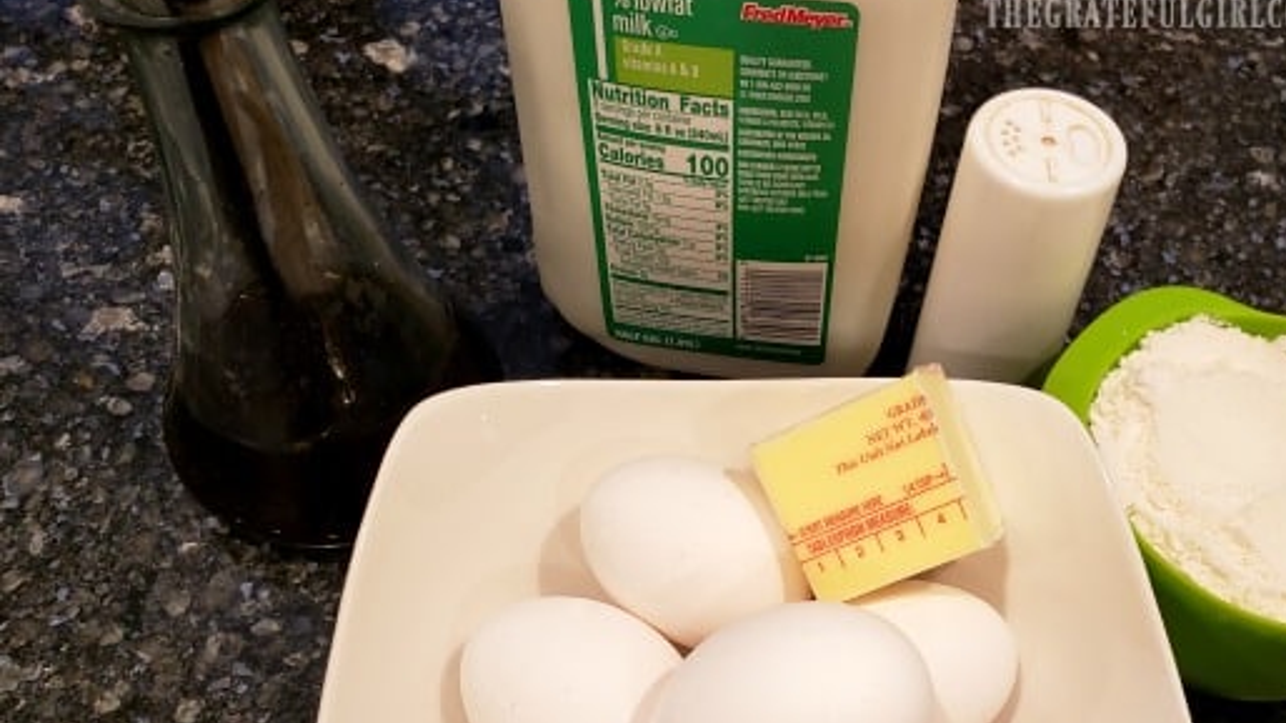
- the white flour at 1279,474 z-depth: 482 mm.
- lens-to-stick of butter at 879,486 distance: 438 mm.
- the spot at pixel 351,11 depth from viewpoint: 630 mm.
